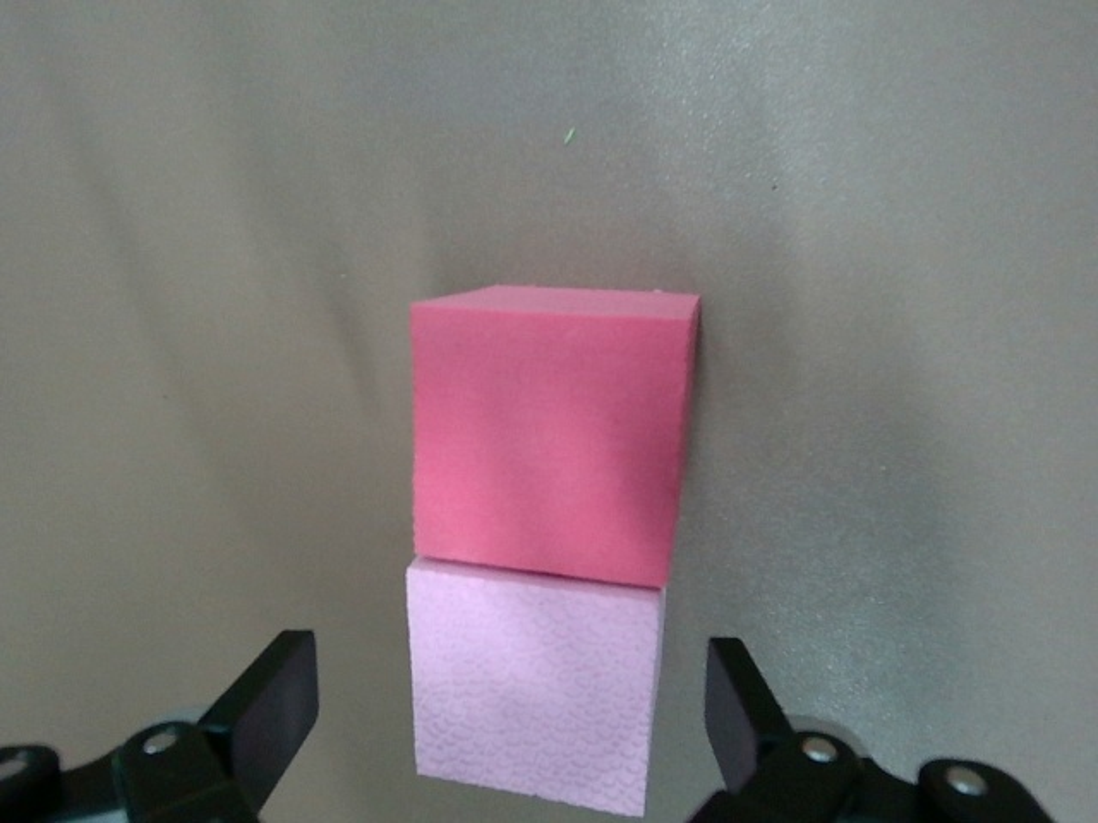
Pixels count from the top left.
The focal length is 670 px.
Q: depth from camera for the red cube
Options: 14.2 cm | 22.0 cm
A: 14.2 cm
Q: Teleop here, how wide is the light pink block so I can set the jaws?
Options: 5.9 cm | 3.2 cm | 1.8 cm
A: 5.9 cm
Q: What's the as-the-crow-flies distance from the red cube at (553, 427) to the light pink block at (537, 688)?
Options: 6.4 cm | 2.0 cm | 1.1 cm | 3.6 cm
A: 6.4 cm
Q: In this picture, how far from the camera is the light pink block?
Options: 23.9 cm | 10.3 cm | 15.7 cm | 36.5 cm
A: 15.7 cm
